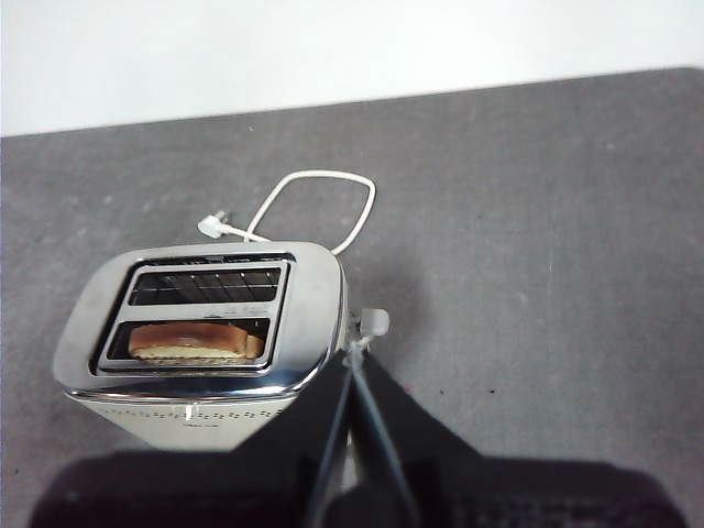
1. How far is the grey lever knob @ (374, 321) from me, looking through this camera in inches? Reply in plain English.
The range from the camera to the grey lever knob @ (374, 321) is 17.5 in.
2. How far is the bread @ (196, 342) from where the picture was taken in inches? Reply in plain English.
Measured from the camera, the bread @ (196, 342) is 14.4 in away.
3. Estimate the real-world distance between the spot at (589, 466) and the bread @ (196, 342). (in inches) Reply in plain English.
A string stretched from the spot at (589, 466) to the bread @ (196, 342) would measure 13.5 in.
4. Quick one: depth of the spot at (589, 466) in inches? Reply in plain English.
Looking through the camera, the spot at (589, 466) is about 2.3 in away.
5. Compute the depth of the spot at (668, 188) in camera coordinates. (in inches) Reply in plain English.
The camera is separated from the spot at (668, 188) by 24.9 in.
6. When you look at this photo, can you tell me which of the two, the spot at (144, 241) or the spot at (546, 243), is positioned farther away from the camera that took it? Reply in plain English.
Depth comparison of the spot at (144, 241) and the spot at (546, 243): the farther is the spot at (144, 241).
7. I need to know if the spot at (589, 168) is closer than 10 in to the camera. Answer yes or no.
no
8. Where along the depth axis is the spot at (130, 87), counting from the camera in inches? Reply in plain English.
The distance between the camera and the spot at (130, 87) comes out to 34.4 in.
